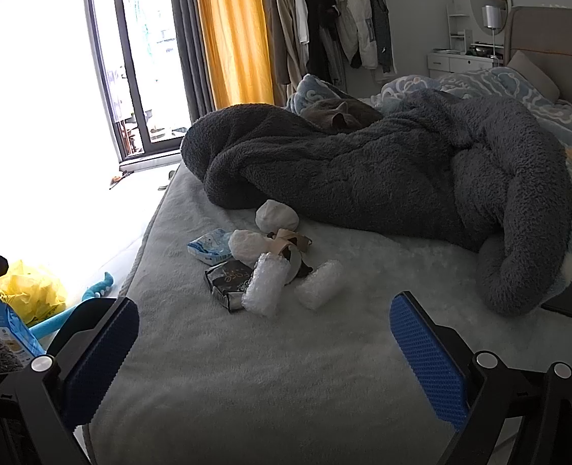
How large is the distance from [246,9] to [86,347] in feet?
7.300

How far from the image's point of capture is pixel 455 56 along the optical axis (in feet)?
5.910

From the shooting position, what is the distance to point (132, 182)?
2.076 meters

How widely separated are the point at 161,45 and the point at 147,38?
138 millimetres

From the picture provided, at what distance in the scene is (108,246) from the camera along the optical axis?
135.0 cm

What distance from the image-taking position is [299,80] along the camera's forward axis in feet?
5.955

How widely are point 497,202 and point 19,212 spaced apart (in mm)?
1628

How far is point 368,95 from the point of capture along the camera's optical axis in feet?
7.381

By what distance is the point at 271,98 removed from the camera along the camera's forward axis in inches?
80.68

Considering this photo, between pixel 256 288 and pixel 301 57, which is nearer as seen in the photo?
pixel 256 288

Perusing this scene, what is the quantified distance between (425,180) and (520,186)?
0.228 meters

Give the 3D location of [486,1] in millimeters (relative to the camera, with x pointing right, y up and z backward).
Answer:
(1613, 1713, -1530)

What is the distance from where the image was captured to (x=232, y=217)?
54.9 centimetres

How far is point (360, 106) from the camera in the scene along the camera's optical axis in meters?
0.734

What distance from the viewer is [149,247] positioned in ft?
1.609

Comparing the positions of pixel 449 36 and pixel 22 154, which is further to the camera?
pixel 449 36

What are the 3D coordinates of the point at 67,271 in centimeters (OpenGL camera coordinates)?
(-100.3, -20.5, -118.5)

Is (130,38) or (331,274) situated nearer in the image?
(331,274)

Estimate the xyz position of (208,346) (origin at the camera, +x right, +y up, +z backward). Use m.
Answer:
(-0.077, -0.117, -0.297)

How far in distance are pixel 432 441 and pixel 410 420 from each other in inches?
1.13

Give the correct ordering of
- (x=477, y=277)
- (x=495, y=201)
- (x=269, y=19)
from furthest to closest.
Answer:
(x=269, y=19) > (x=477, y=277) > (x=495, y=201)

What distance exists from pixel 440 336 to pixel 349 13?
7.185 feet

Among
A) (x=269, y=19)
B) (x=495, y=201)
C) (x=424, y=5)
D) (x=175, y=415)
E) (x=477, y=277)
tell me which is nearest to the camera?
(x=175, y=415)
